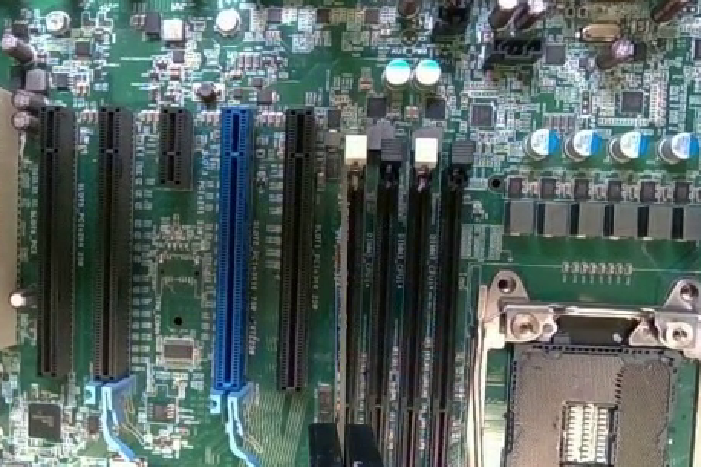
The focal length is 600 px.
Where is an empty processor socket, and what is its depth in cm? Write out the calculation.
Location: (594, 420)
Edges: (510, 426), (666, 436)
Size in pixels = sqrt((666 - 510)^2 + (436 - 426)^2) = 156 px
Real size ≈ 4.9 cm
Depth = focal length * real size / size in pixels = 600 * 4.9 / 156 = 18.8 cm
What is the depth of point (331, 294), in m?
0.199
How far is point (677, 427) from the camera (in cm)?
19.1
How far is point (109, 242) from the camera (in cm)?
19.7
